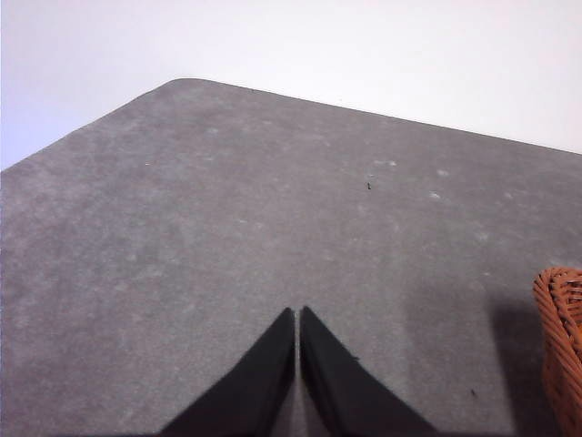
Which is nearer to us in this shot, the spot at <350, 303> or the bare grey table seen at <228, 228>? spot at <350, 303>
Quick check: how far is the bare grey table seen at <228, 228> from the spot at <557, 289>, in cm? 25
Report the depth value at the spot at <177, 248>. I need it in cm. 34
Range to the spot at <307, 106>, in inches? 28
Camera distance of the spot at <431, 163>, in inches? 23
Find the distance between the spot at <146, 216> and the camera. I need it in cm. 37
